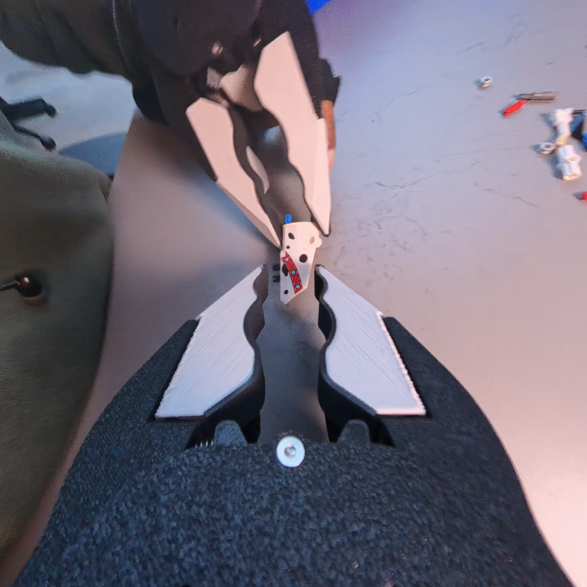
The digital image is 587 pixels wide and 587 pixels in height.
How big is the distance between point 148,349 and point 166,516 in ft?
0.55

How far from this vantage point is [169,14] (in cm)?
12.6

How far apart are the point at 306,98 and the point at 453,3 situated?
0.28 m

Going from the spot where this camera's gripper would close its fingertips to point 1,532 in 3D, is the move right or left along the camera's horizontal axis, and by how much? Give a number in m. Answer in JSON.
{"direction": "left", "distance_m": 0.160}

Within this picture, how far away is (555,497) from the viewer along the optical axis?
4.55 inches

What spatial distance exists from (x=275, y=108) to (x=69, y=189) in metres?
0.18

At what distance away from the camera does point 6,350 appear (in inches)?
5.43

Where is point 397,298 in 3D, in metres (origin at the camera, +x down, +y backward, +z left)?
(0.003, -0.163, -0.069)

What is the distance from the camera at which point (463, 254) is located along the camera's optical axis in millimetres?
165

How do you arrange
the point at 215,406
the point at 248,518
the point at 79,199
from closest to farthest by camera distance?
1. the point at 248,518
2. the point at 215,406
3. the point at 79,199

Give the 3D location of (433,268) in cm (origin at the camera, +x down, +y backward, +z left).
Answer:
(-1.7, -16.5, -9.4)

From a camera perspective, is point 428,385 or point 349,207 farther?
point 349,207

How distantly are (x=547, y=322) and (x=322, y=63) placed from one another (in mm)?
221

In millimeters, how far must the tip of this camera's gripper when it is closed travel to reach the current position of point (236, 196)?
63

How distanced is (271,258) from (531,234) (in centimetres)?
17.5

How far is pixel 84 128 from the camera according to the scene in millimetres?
1515

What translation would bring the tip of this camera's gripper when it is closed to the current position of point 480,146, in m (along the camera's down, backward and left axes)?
(-0.100, -0.038, -0.145)

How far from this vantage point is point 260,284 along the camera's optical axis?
0.395ft

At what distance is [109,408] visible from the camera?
6.4cm

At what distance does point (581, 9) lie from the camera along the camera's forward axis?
219mm

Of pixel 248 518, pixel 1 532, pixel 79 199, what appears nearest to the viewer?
pixel 248 518

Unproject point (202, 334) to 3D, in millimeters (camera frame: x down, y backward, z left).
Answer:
(14, -87, 32)

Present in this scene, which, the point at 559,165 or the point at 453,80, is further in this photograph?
the point at 453,80

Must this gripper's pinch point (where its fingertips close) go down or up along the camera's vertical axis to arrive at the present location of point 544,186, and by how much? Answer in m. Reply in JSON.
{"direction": "up", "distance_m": 0.060}

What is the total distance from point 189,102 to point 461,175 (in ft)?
0.63

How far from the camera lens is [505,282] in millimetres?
153
